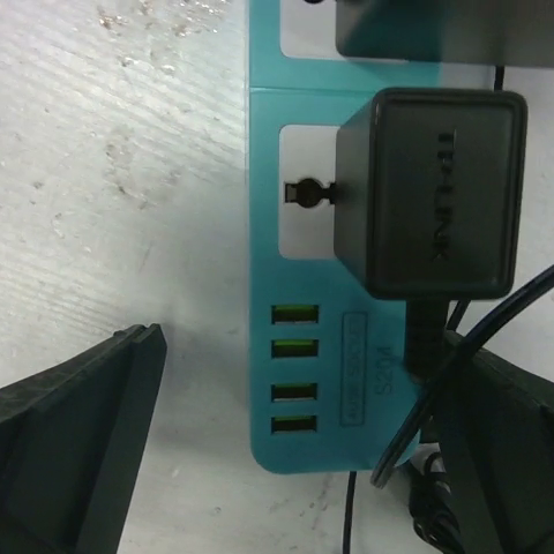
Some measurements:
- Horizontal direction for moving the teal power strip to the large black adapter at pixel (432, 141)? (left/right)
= right
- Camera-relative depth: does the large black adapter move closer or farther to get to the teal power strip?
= farther
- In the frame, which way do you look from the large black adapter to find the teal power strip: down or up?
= down
